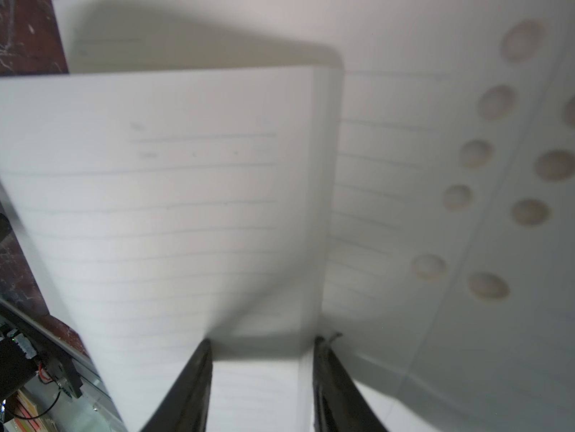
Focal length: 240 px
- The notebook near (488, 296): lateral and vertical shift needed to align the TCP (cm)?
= right: 5.7; up: 4.3
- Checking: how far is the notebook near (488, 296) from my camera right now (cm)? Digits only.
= 6.1
